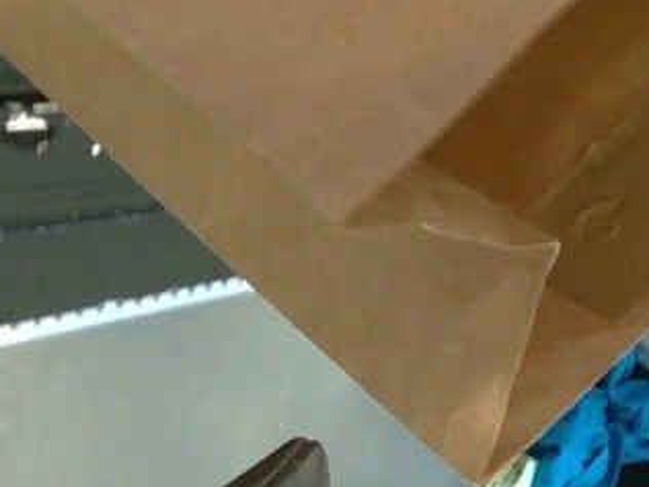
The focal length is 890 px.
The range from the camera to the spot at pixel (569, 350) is 20cm.
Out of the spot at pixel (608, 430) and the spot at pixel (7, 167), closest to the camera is the spot at pixel (7, 167).
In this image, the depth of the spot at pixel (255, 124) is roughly 13cm.
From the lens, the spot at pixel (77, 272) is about 49cm away.
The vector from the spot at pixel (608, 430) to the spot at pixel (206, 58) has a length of 86cm.
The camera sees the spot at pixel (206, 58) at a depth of 14cm.
